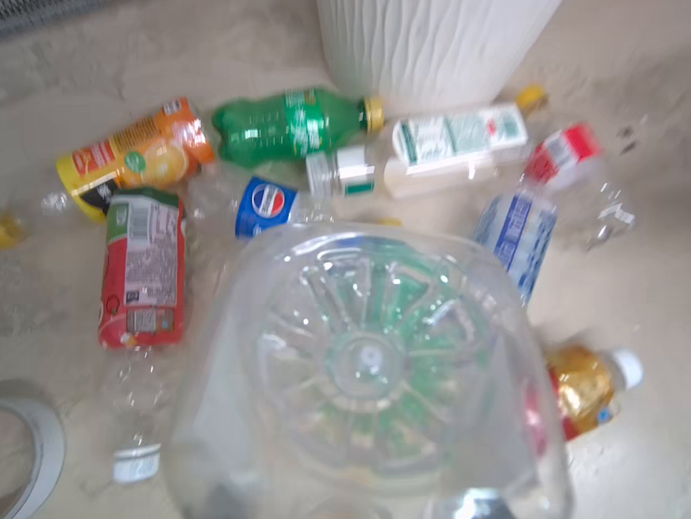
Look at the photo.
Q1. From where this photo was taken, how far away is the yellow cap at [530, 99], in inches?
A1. 14.0 inches

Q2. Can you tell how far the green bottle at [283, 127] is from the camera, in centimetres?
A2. 32.7 centimetres

